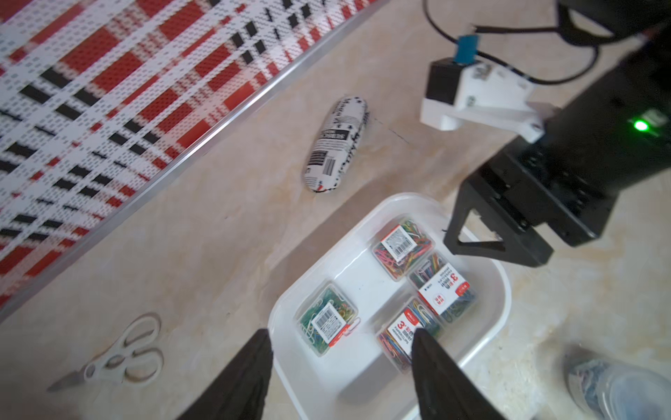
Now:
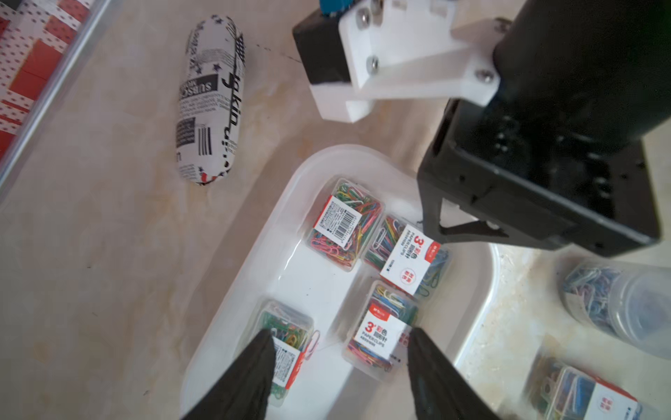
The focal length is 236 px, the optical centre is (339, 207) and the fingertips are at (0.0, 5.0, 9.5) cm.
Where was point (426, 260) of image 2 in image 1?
[456, 293]
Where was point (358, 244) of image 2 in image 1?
[408, 265]
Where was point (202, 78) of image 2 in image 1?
[339, 131]
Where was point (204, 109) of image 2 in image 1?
[335, 148]
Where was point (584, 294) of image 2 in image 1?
[583, 377]
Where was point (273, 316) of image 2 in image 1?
[333, 292]
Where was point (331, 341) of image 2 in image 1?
[367, 329]
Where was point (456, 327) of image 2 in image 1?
[464, 347]
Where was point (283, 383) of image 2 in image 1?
[328, 340]
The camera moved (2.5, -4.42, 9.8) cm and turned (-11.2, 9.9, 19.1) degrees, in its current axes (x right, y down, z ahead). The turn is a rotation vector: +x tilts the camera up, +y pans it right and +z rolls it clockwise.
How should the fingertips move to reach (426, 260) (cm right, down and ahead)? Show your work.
In image 1: (456, 293)
Lens distortion: small, but non-square pixels can throw off triangulation
Depth ≈ 20.1 cm
Right of the camera ≈ 7.4 cm
Down from the camera ≈ 4.2 cm
From the fingertips = (right, down, depth) - fingertips = (7.4, 4.2, 20.1) - (0.0, 5.0, 9.5) = (7.4, -0.8, 10.6) cm
Between the fingers? no
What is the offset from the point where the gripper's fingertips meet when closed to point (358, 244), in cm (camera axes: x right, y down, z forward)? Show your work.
In image 1: (408, 265)
Lens distortion: small
Without the rotation = (408, 265) rotated by (11.2, -9.9, -19.1) degrees = (372, 200)
Parallax in y = 200 - 244 = -44 px
Pixels from centre = 200 - 207 = -7 px
Depth = (focal length * move down - pixels from centre * move ahead) / parallax = (236 * (-4.42) - (-7) * 9.8) / (-44) = (-1043.12 - (-68.6)) / (-44) = -974.52 / (-44) = 22.1 cm
Right of the camera ≈ 1.8 cm
Down from the camera ≈ 3.2 cm
From the fingertips = (right, down, depth) - fingertips = (1.8, 3.2, 22.1) - (0.0, 5.0, 9.5) = (1.8, -1.8, 12.6) cm
Between the fingers? no
